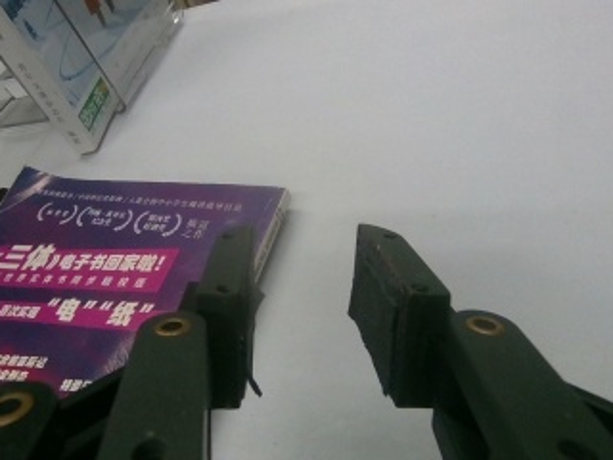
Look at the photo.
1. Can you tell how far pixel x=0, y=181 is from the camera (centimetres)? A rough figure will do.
That's 30 centimetres.
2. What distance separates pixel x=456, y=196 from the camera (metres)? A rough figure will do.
The depth is 0.19 metres.
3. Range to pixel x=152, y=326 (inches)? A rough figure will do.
I'd say 3 inches.
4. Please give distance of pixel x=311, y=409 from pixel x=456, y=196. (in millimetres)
Looks like 109 millimetres.
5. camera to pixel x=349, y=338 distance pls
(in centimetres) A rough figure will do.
Its depth is about 16 centimetres.
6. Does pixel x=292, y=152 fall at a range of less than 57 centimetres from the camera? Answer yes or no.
yes
